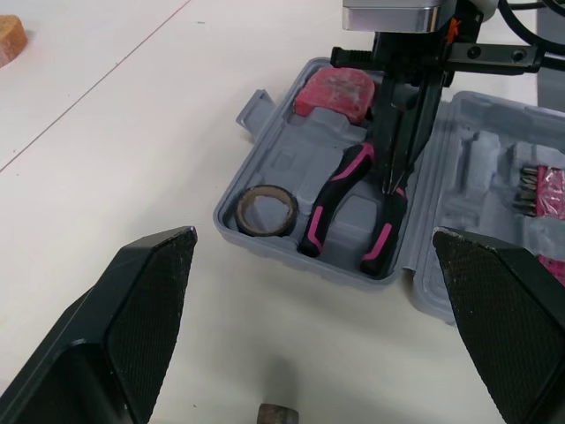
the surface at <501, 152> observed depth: 264mm
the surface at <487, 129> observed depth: 276mm
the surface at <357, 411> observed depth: 177mm
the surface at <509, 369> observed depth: 68mm
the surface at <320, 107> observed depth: 283mm
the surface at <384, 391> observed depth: 181mm
